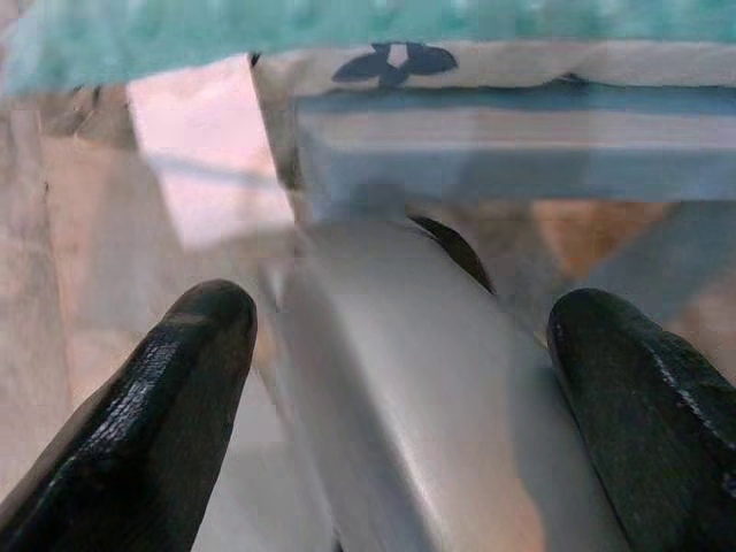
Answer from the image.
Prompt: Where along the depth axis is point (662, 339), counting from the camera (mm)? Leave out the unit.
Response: 74

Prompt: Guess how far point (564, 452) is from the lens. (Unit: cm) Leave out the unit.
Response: 8.4

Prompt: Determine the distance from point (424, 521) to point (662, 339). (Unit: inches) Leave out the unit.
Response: 1.9

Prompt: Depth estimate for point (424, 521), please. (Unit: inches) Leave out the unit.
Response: 3.0

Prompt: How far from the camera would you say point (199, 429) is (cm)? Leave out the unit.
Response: 7.2

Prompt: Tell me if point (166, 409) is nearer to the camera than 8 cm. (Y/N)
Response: Y

